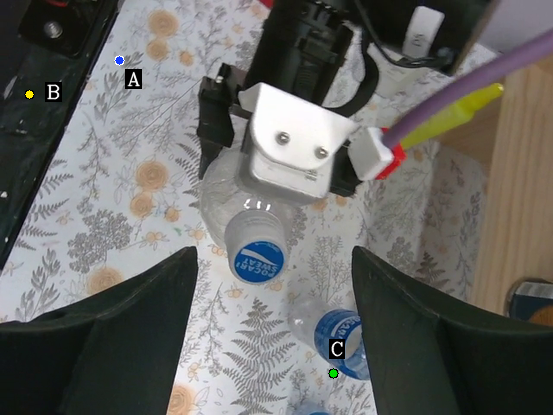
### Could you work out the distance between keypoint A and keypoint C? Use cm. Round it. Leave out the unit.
53

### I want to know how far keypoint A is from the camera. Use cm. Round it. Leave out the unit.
45

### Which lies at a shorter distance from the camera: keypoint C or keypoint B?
keypoint B

